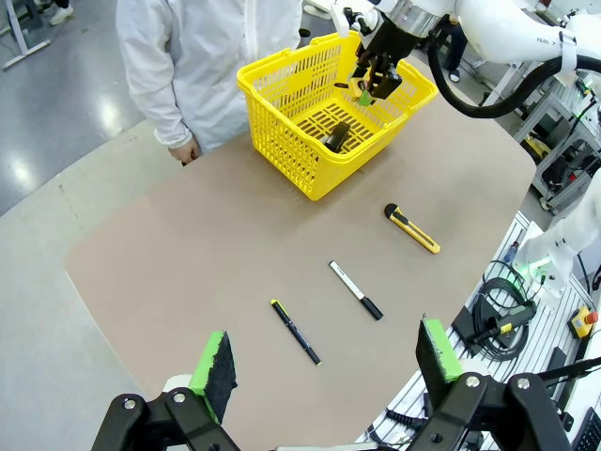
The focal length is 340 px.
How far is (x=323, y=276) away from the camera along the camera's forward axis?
23.96 inches

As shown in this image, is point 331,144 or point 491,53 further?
point 331,144

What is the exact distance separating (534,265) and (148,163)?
1807mm

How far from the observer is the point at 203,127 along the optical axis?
2.793 feet

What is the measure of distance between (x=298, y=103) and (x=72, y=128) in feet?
5.796

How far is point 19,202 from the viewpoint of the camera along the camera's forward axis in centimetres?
143.3

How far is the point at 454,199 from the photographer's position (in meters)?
0.753

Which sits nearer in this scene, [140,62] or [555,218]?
[140,62]

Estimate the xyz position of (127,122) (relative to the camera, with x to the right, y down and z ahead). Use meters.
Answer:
(-1.045, -0.650, 1.814)

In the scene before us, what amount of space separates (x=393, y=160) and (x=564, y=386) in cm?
85.8

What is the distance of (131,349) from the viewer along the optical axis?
489 mm

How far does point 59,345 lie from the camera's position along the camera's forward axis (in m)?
1.173

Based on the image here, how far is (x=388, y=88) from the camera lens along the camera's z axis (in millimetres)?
518

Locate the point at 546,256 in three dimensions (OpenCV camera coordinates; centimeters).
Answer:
(71.8, 7.6, 80.8)

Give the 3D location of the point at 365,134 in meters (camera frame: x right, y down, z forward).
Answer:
(0.158, -0.227, 0.782)

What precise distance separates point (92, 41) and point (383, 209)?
282.0cm

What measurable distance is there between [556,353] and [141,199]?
3.783 ft

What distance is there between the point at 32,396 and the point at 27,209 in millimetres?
985

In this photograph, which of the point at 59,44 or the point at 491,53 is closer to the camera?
the point at 491,53

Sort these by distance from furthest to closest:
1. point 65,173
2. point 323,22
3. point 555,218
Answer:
point 323,22
point 555,218
point 65,173

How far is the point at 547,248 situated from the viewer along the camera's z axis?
2.632ft

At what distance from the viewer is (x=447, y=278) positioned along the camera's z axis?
0.653m

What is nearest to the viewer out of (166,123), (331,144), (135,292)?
(135,292)
